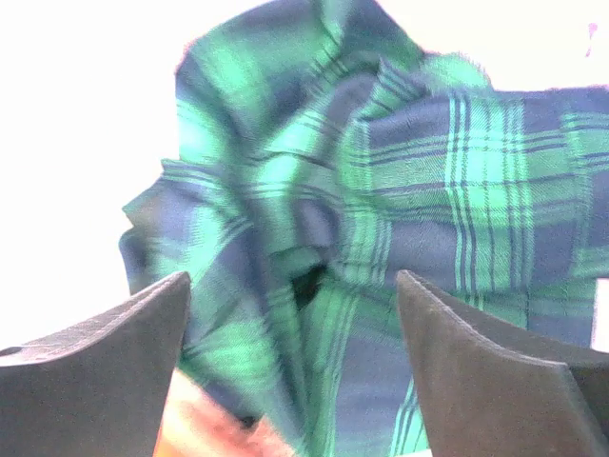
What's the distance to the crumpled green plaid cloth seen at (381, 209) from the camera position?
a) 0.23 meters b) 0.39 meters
a
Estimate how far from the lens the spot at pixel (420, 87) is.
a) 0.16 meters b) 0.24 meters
b
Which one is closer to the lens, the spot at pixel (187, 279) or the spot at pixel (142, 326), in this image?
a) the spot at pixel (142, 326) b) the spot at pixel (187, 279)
a
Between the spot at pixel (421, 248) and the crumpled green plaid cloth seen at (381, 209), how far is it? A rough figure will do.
0.03 meters.
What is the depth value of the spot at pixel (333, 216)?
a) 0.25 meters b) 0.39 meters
a
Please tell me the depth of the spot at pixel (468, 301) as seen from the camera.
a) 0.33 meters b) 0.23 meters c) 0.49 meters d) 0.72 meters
b
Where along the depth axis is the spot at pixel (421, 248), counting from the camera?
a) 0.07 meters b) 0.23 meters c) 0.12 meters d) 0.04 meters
b
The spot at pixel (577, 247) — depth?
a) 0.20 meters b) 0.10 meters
a
